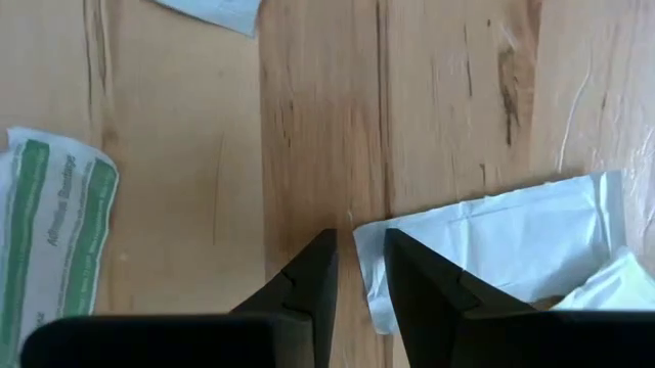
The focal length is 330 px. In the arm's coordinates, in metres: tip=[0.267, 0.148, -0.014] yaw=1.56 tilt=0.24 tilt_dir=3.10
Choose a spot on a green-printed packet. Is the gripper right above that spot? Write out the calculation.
Green-printed packet: at (51, 230)
Spot straight below the gripper: (365, 240)
Offset right in the picture ≈ -0.093 m
Offset up in the picture ≈ 0.006 m
Picture right, in the arm's axes = (cos(yaw), sin(yaw)) = (cos(1.56), sin(1.56)) = (0.011, 1.000)
Picture up, in the arm's axes = (-sin(yaw), cos(yaw)) = (-1.000, 0.011)
Move = offset right * picture right + offset up * picture up = -0.093 * (0.011, 1.000) + 0.006 * (-1.000, 0.011) = (-0.007, -0.093) m
Goal = tip + move = (0.267, 0.148) + (-0.007, -0.093) = (0.260, 0.055) m
Length of the move = sqrt((-0.007)^2 + (-0.093)^2) = 0.093 m
Lined up (within 0.02 m)? 0.093 >= 0.02, so no
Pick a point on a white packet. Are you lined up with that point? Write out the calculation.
White packet: at (503, 240)
Spot straight below the gripper: (365, 240)
Offset right in the picture ≈ 0.044 m
Offset up in the picture ≈ 0.001 m
Picture right, in the arm's axes = (cos(yaw), sin(yaw)) = (cos(1.56), sin(1.56)) = (0.011, 1.000)
Picture up, in the arm's axes = (-sin(yaw), cos(yaw)) = (-1.000, 0.011)
Move = offset right * picture right + offset up * picture up = 0.044 * (0.011, 1.000) + 0.001 * (-1.000, 0.011) = (-0.001, 0.044) m
Goal = tip + move = (0.267, 0.148) + (-0.001, 0.044) = (0.266, 0.192) m
Length of the move = sqrt((-0.001)^2 + 0.044^2) = 0.044 m
Lined up (within 0.02 m)? 0.044 >= 0.02, so no
